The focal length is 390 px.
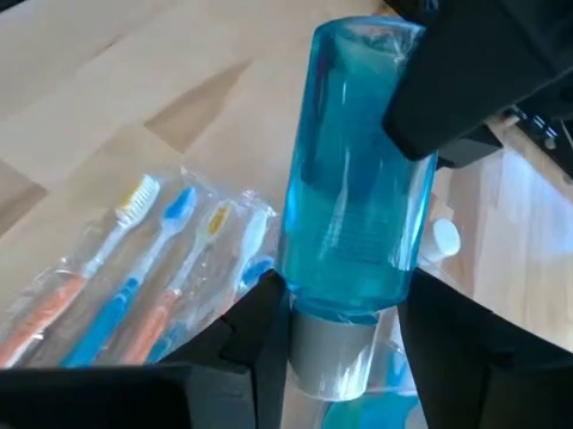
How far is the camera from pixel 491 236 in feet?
1.234

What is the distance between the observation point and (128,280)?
208 millimetres

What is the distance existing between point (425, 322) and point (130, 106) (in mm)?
233

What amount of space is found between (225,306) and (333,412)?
0.091 m

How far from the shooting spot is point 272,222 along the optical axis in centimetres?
26.0

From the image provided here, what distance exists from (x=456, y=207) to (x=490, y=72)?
33.0cm

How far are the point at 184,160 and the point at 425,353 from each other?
0.685 ft

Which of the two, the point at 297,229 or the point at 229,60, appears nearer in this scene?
the point at 297,229

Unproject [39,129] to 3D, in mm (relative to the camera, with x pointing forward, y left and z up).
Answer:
(222, 136, 47)

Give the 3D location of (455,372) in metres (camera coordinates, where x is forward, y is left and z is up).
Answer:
(0.068, -0.031, -0.029)

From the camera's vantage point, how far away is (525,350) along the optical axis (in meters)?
0.058

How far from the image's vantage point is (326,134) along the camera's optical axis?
82 mm

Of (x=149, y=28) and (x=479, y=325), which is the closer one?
(x=479, y=325)

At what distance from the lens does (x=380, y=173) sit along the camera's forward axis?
3.16 inches

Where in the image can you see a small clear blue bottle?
(357, 179)

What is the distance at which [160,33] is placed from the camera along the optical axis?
28.5cm

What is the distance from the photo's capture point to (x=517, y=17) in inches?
2.38

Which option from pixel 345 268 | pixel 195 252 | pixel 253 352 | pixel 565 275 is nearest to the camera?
pixel 253 352
